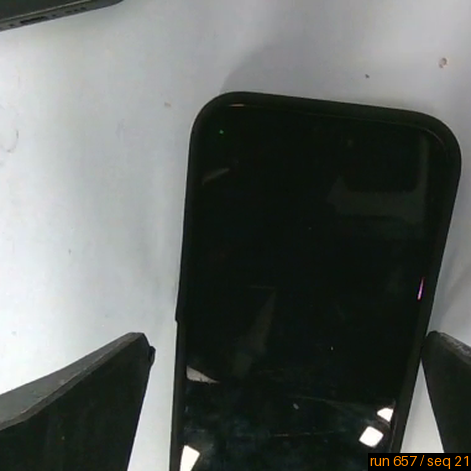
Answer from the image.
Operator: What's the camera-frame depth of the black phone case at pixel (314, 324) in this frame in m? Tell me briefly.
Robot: 0.155 m or so.
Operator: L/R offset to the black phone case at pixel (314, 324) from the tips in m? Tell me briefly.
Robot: Looks like 0.010 m right.
